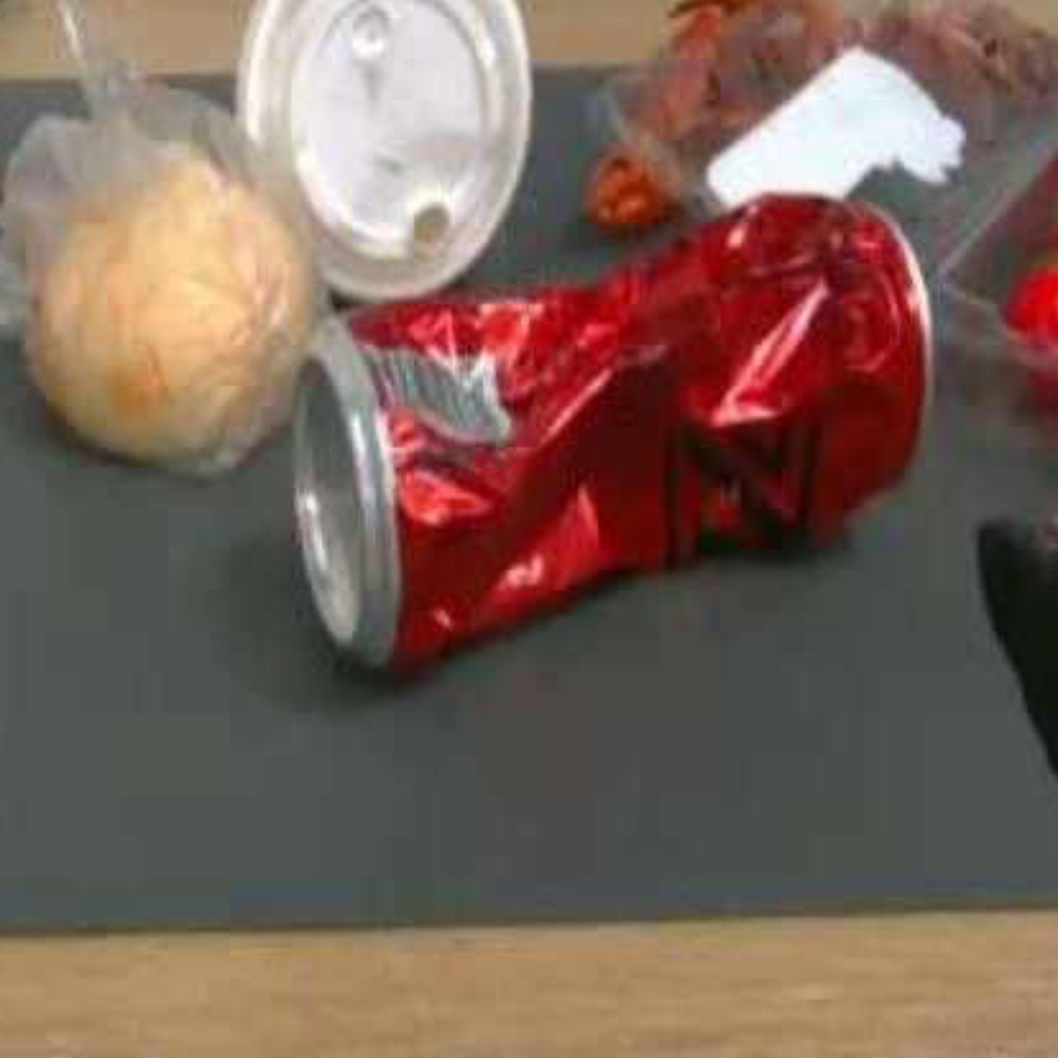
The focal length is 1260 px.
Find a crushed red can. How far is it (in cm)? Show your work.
Pixel: (502, 453)
Opposite edges: (297, 513), (930, 335)
Span in the image = sqrt((930 - 297)^2 + (513 - 335)^2) = 658 px
Actual span ≈ 14.0 cm
Depth = focal length * actual span / span in the image = 1260 * 14.0 / 658 = 26.8 cm
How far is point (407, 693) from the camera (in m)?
0.263
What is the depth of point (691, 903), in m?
0.221
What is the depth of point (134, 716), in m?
0.260
